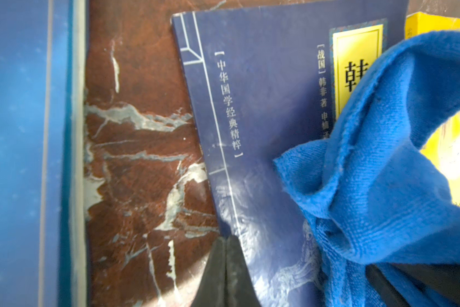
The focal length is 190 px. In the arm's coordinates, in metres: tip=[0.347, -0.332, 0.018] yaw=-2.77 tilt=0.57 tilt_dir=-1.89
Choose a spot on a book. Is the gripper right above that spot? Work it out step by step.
Book: pixel (262, 104)
Where the gripper would land: (222, 239)
Gap right in the image ≈ 0.022 m
Gap up in the image ≈ 0.069 m
Image right, in the arm's axes = (cos(yaw), sin(yaw)) = (cos(-2.77), sin(-2.77)) = (-0.932, -0.363)
Image up, in the arm's axes = (-sin(yaw), cos(yaw)) = (0.363, -0.932)
Move = gap right × image right + gap up × image up = 0.022 × (-0.932, -0.363) + 0.069 × (0.363, -0.932) = (0.005, -0.072) m
New position = tip + move = (0.347, -0.332) + (0.005, -0.072) = (0.352, -0.404) m
Length of the move = √(0.005² + (-0.072)²) = 0.072 m
Lined up (within 0.02 m)? 0.072 ≥ 0.02, so no
